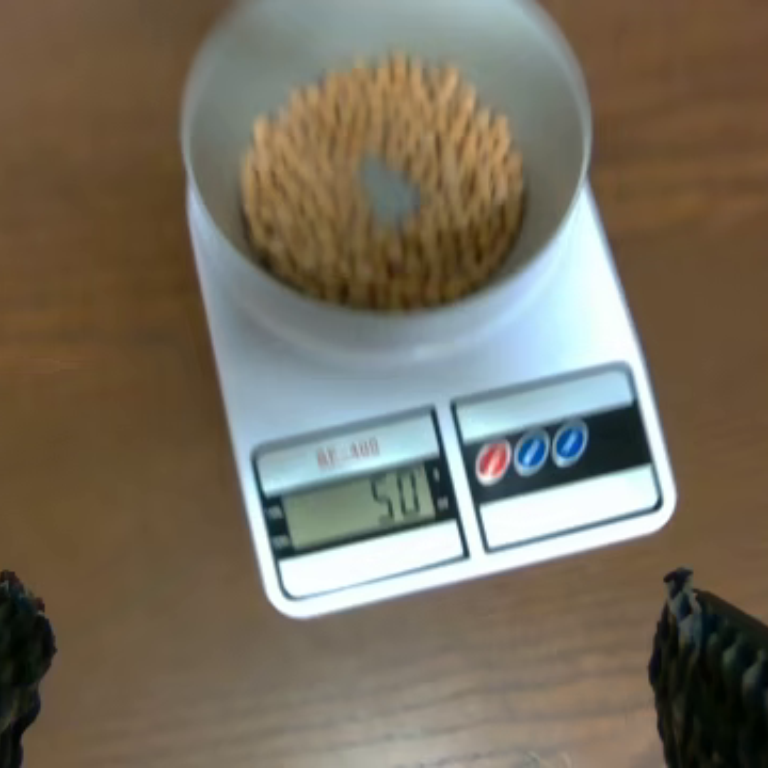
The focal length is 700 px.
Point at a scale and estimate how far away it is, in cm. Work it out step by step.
Pixel: (444, 429)
Edges: (209, 325), (604, 235)
Size in the image = sqrt((604 - 209)**2 + (325 - 235)**2) = 405 px
Real size ~ 15.2 cm
Depth = focal length * real size / size in the image = 700 * 15.2 / 405 = 26.3 cm
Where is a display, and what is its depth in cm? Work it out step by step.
Pixel: (382, 502)
Edges: (289, 525), (429, 490)
Size in the image = sqrt((429 - 289)**2 + (525 - 490)**2) = 144 px
Real size ~ 5.1 cm
Depth = focal length * real size / size in the image = 700 * 5.1 / 144 = 24.8 cm
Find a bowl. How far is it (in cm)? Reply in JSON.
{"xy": [278, 41], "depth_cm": 22.0}
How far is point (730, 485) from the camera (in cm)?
26.7
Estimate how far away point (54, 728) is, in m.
0.248
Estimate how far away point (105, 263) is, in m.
0.283
